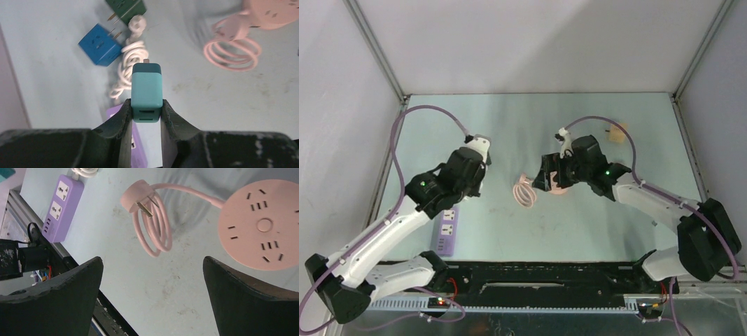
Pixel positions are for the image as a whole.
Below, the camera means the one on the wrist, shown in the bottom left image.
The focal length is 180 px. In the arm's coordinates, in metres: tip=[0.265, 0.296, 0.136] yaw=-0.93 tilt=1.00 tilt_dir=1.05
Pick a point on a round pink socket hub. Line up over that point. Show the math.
Round pink socket hub: at (269, 224)
Going straight down, the gripper lands at: (200, 250)
Offset right in the image ≈ 0.086 m
Offset up in the image ≈ 0.032 m
Image right, in the arm's axes = (cos(yaw), sin(yaw)) = (cos(-0.93), sin(-0.93)) = (0.598, -0.802)
Image up, in the arm's axes = (-sin(yaw), cos(yaw)) = (0.802, 0.598)
Move = offset right * image right + offset up * image up = 0.086 * (0.598, -0.802) + 0.032 * (0.802, 0.598) = (0.077, -0.050) m
Goal = tip + move = (0.265, 0.296) + (0.077, -0.050) = (0.342, 0.246) m
Distance to move = sqrt(0.077^2 + (-0.050)^2) = 0.092 m
Lined up before the move (within 0.02 m)? 0.092 >= 0.02, so no
